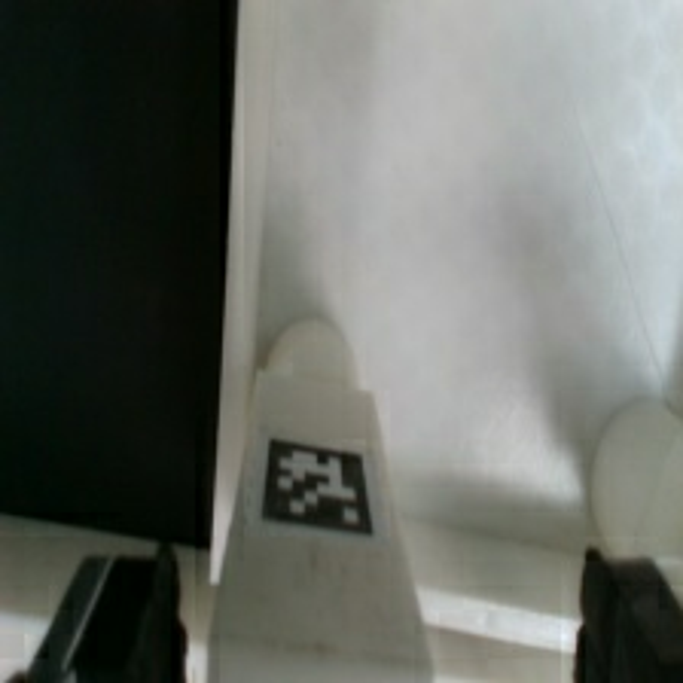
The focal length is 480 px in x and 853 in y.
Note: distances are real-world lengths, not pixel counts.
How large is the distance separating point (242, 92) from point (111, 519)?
0.308 ft

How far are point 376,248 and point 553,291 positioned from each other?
0.060 metres

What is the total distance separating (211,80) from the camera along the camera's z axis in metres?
0.147

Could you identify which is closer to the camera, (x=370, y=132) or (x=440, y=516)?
(x=370, y=132)

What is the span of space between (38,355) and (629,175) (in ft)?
0.640

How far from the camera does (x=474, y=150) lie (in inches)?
6.04

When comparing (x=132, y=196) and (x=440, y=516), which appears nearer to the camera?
(x=132, y=196)

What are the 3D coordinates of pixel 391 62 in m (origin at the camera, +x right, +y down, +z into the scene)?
(0.014, -0.047, 0.148)

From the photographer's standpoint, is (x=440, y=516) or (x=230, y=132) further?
(x=440, y=516)

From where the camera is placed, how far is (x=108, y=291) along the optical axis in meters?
0.155

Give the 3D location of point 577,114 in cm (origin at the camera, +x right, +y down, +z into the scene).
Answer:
(7.4, -4.0, 15.4)

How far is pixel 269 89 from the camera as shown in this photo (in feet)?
0.482

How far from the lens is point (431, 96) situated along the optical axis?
0.492 ft

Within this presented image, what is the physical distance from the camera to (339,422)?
11.3 centimetres

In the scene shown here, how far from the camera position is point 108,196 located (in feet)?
0.492

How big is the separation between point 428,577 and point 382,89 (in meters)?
0.086

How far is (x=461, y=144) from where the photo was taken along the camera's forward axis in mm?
153

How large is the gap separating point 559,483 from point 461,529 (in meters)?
0.036

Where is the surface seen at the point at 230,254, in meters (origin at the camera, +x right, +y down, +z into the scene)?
(-0.036, -0.014, 0.150)

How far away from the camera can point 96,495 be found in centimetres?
16.5

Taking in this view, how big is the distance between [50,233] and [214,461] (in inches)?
2.57
